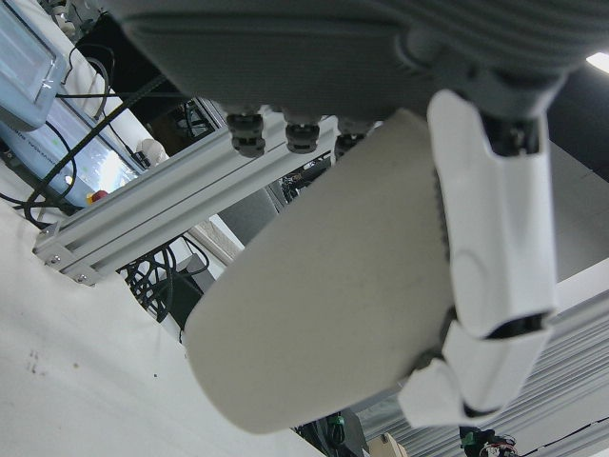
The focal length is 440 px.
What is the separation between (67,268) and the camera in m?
0.419

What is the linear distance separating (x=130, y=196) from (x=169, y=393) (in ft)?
0.762

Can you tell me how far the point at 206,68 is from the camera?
0.086 metres

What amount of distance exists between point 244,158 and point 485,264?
1.111ft

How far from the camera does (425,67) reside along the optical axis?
7.9 cm

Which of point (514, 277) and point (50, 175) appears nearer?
point (514, 277)

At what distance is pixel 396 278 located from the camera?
0.351ft

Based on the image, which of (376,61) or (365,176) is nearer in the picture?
(376,61)

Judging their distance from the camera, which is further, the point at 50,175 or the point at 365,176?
the point at 50,175

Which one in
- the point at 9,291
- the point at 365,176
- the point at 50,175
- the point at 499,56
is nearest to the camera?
the point at 499,56

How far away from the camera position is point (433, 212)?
0.102 metres

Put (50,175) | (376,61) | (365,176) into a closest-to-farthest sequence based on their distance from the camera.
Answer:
1. (376,61)
2. (365,176)
3. (50,175)

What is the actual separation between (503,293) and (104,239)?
1.333ft

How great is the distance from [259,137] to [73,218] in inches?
12.56

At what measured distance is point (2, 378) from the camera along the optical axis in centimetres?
31.2

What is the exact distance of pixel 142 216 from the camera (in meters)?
0.409

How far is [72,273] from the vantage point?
0.425 meters

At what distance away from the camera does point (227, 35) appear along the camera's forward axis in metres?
0.078

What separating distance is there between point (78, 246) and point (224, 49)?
15.30 inches

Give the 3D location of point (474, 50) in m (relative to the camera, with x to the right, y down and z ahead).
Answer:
(0.024, -0.025, 0.063)

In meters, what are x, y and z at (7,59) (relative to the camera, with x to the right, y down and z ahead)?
(-0.348, -0.194, 0.509)

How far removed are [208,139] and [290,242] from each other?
0.307m

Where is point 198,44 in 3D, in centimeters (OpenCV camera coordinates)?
(-2.0, -3.3, 8.0)
